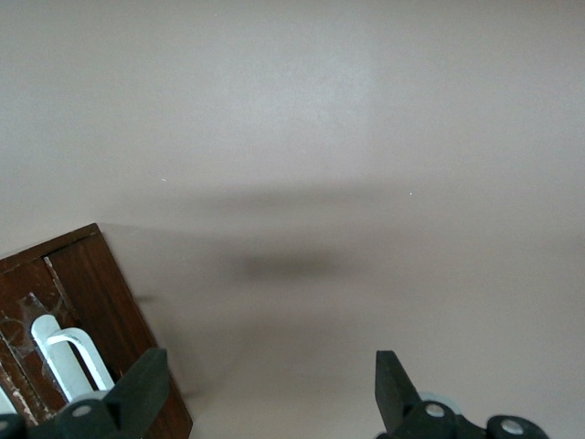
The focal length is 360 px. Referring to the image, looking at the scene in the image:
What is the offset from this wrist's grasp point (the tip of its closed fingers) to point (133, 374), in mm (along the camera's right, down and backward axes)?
(-44, -1, 42)

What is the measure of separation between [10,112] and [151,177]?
192 mm

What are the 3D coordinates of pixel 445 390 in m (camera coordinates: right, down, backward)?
(0.237, 0.260, -0.555)

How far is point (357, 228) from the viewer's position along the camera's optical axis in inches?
19.29

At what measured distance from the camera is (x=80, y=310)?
40.3 centimetres

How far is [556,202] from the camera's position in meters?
0.480

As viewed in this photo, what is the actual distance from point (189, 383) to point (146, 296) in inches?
6.17

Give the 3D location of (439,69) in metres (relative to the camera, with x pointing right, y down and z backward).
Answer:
(0.179, -0.194, -0.439)

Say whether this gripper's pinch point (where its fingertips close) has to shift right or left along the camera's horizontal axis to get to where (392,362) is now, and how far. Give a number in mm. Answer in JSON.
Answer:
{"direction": "right", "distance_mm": 49}

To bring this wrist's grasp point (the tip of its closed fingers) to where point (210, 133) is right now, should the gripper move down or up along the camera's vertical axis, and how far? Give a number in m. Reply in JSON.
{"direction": "up", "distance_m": 0.170}

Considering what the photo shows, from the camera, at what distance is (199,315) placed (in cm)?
52.3

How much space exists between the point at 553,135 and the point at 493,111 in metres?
0.088

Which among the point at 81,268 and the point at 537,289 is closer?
the point at 81,268

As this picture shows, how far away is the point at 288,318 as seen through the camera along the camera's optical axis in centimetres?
52.4

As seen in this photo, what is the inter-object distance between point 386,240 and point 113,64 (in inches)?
16.56

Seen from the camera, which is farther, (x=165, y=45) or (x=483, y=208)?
(x=483, y=208)

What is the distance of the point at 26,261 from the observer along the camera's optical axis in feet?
1.174

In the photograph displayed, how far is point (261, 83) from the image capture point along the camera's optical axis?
1.456 ft

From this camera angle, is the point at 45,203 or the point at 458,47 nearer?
the point at 458,47

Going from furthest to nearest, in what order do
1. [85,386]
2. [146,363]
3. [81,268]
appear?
[81,268] > [85,386] > [146,363]

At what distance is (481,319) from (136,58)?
0.593 metres

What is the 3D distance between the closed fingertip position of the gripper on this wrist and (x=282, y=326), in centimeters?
37.7

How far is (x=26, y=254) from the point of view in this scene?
361 mm

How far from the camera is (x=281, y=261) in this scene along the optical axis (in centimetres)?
50.2

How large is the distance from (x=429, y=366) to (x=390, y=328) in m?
0.091

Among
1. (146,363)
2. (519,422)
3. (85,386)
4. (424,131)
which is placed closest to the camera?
(519,422)

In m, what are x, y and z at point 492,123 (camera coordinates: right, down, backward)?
(0.254, -0.132, -0.455)
